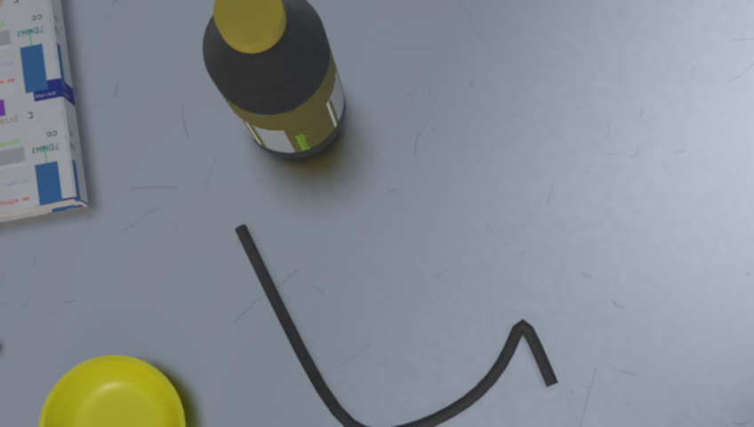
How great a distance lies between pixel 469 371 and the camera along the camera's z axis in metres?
0.65

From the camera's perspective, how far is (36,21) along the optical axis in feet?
2.21

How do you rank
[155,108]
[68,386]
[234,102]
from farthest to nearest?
[155,108]
[68,386]
[234,102]

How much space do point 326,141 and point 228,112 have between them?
6.0 cm

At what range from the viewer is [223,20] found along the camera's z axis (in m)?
0.52

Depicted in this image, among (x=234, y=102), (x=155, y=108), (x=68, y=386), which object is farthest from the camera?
(x=155, y=108)

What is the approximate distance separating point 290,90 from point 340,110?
0.10 metres

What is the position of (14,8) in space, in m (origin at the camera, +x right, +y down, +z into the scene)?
(-0.201, -0.114, 0.675)

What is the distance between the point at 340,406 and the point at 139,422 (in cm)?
10.9

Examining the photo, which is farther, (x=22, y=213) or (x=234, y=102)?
(x=22, y=213)

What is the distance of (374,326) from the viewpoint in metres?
0.66

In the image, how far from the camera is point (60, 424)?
2.115 feet

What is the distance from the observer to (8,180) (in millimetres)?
658

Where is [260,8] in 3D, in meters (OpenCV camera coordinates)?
(-0.050, -0.088, 0.522)

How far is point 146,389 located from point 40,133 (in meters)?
0.15

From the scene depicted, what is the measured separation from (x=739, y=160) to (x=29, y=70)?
1.283ft

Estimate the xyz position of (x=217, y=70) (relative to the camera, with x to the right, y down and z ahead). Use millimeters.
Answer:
(-74, -66, 560)

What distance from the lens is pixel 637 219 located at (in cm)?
65.8

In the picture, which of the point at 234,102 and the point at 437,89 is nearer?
the point at 234,102

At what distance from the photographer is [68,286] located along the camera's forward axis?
66.9cm

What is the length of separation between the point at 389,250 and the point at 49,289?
0.620ft

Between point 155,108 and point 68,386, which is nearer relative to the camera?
point 68,386

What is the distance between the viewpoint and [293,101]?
57.0 centimetres
